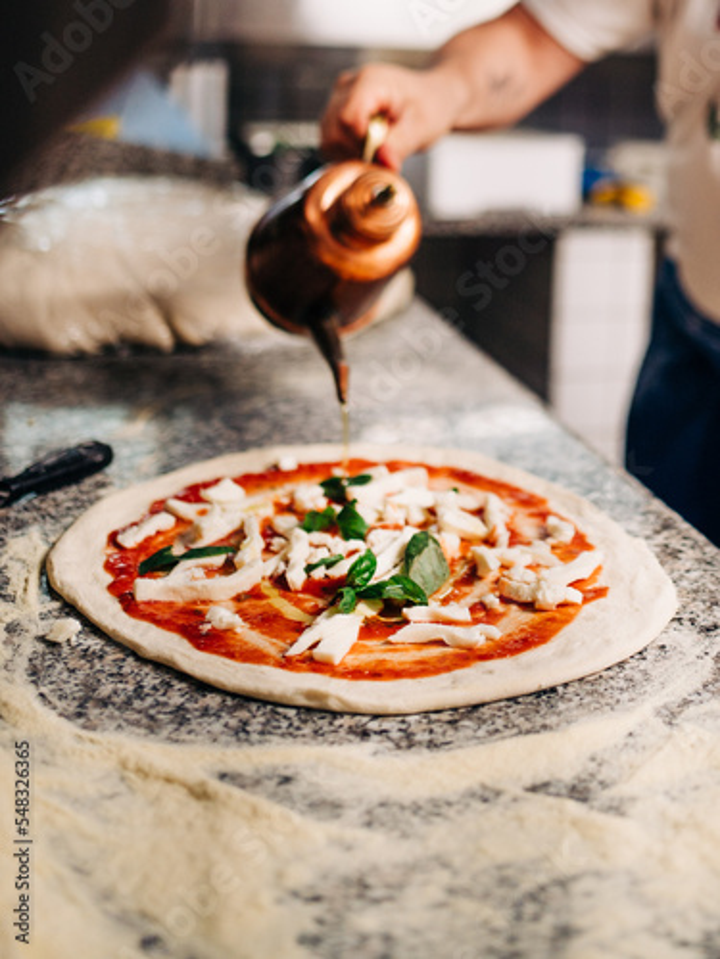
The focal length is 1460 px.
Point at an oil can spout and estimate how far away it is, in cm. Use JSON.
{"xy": [331, 348], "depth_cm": 88.3}
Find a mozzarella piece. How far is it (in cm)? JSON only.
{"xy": [196, 585], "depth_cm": 73.5}
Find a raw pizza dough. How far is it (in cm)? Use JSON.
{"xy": [457, 687], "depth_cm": 65.9}
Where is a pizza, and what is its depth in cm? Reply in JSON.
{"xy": [365, 578], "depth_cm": 73.1}
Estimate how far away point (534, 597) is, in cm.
72.7
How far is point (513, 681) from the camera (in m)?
0.662
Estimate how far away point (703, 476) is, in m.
1.003
